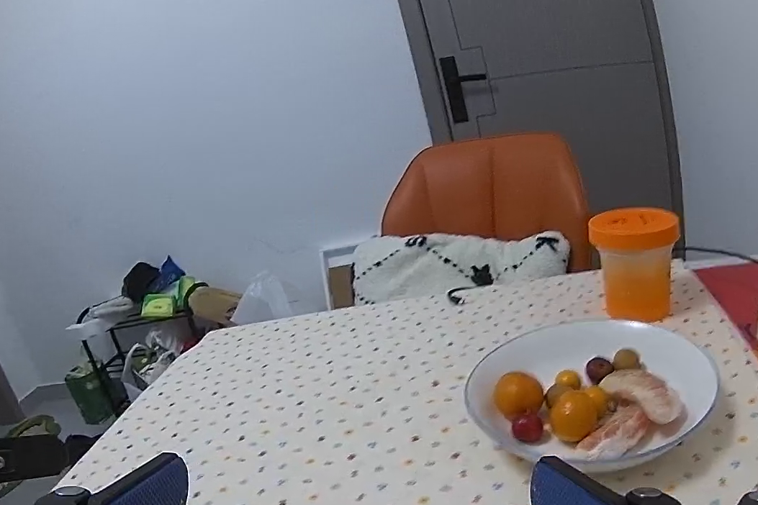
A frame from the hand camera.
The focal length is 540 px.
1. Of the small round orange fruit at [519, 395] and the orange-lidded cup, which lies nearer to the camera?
The small round orange fruit is nearer.
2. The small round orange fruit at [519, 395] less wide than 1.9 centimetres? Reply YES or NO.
NO
